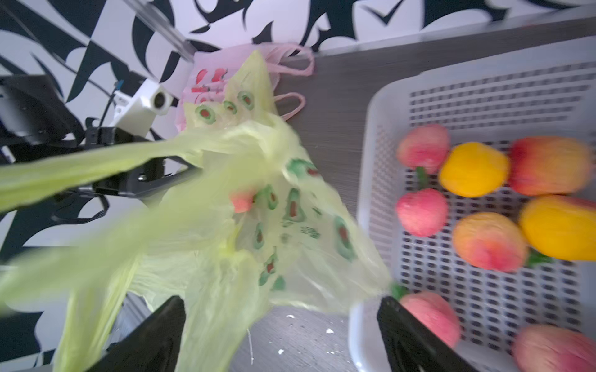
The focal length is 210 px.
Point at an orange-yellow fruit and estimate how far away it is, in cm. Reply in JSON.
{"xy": [489, 242], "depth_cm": 23.2}
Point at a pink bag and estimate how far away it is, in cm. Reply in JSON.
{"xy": [218, 65], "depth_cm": 64.6}
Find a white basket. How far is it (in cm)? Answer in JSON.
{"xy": [501, 98], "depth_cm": 25.2}
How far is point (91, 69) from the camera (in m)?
0.527
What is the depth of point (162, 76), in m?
0.659
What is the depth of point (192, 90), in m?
0.664
